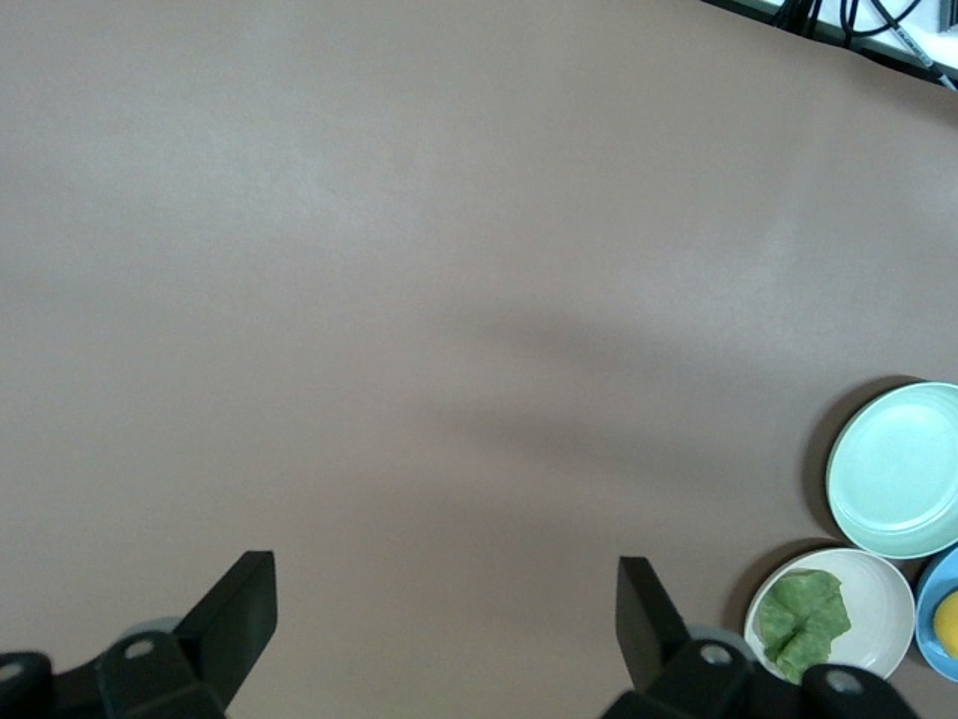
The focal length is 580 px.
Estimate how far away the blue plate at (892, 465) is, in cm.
65.3
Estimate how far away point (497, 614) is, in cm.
63.1
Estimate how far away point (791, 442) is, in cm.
62.4
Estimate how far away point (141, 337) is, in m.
0.549
